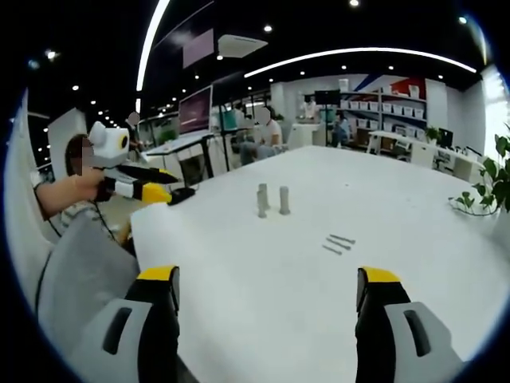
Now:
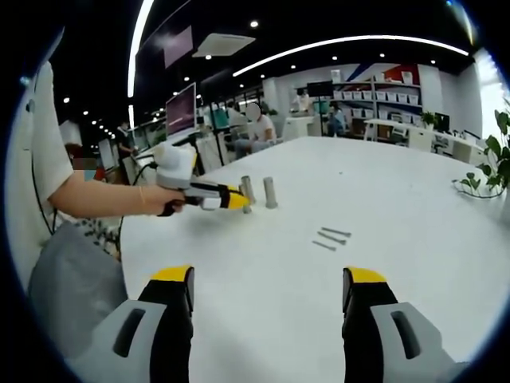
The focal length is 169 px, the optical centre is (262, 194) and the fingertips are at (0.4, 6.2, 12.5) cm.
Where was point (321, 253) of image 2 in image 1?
[329, 257]
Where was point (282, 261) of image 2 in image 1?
[296, 262]
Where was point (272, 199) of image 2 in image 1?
[286, 207]
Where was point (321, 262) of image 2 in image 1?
[330, 264]
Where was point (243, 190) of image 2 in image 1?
[259, 196]
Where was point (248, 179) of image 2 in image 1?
[265, 186]
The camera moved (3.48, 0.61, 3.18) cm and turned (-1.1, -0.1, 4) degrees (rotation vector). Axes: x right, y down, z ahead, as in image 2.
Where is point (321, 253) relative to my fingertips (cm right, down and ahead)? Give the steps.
Same point in image 1: (329, 257)
Lens distortion: too large to triangulate
Depth ~ 22.6 cm
Right of the camera ~ 8.5 cm
Down from the camera ~ 8.5 cm
From the fingertips = (right, down, depth) - fingertips = (8.5, 8.5, 22.6) - (0.4, 6.2, 12.5) = (8.1, 2.3, 10.1) cm
Is that point where the fingertips would close? no
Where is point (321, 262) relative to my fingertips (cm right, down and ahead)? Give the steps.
Same point in image 1: (330, 264)
Lens distortion: too large to triangulate
Depth ~ 21.1 cm
Right of the camera ~ 8.1 cm
Down from the camera ~ 9.4 cm
From the fingertips = (right, down, depth) - fingertips = (8.1, 9.4, 21.1) - (0.4, 6.2, 12.5) = (7.7, 3.2, 8.6) cm
Is that point where the fingertips would close? no
